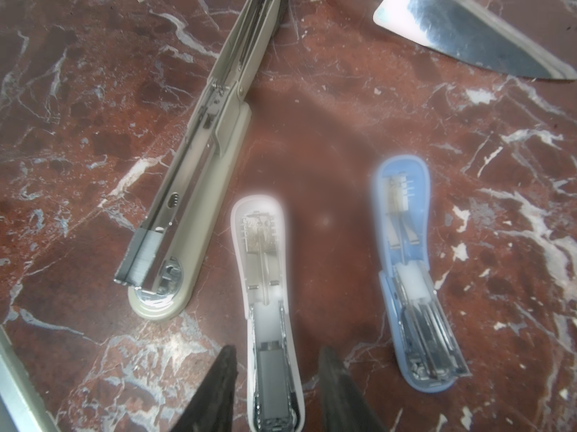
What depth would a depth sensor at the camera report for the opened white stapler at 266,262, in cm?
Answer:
13.3 cm
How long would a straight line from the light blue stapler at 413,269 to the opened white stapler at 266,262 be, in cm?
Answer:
8.0 cm
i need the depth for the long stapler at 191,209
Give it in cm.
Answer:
14.4 cm
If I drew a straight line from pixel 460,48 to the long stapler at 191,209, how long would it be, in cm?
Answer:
24.5 cm
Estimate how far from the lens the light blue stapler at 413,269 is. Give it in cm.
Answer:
13.6 cm
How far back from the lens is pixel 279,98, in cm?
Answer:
19.8 cm
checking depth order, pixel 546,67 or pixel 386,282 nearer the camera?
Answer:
pixel 386,282
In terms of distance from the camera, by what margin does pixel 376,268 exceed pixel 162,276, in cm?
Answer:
2.5 cm
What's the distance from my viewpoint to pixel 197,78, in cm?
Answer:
20.5 cm
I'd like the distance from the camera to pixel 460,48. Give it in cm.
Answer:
21.1 cm
